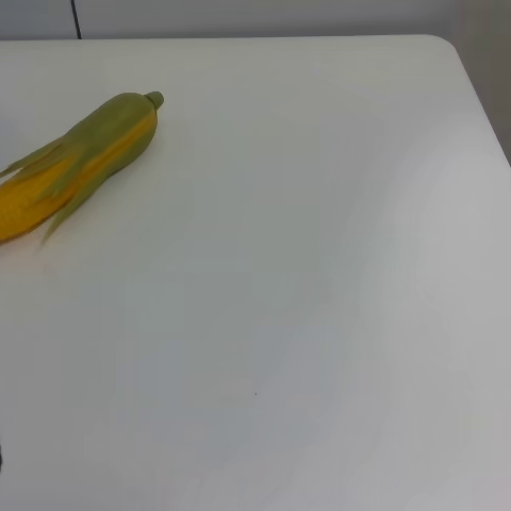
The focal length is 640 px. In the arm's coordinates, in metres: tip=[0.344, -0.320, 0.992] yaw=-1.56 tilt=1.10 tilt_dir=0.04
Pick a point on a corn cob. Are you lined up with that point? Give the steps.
Corn cob: pixel (66, 167)
Where the gripper would land if lowered vertically: below the image
Gap right in the image ≈ -0.149 m
Gap up in the image ≈ 0.302 m
Image right, in the arm's axes = (cos(yaw), sin(yaw)) = (cos(-1.56), sin(-1.56)) = (0.011, -1.000)
Image up, in the arm's axes = (-sin(yaw), cos(yaw)) = (1.000, 0.011)
Move = gap right × image right + gap up × image up = -0.149 × (0.011, -1.000) + 0.302 × (1.000, 0.011) = (0.300, 0.152) m
Target = tip + move = (0.344, -0.320) + (0.300, 0.152) = (0.644, -0.168) m
Length of the move = √(0.300² + 0.152²) = 0.336 m
Lined up (within 0.02 m)? 0.336 ≥ 0.02, so no
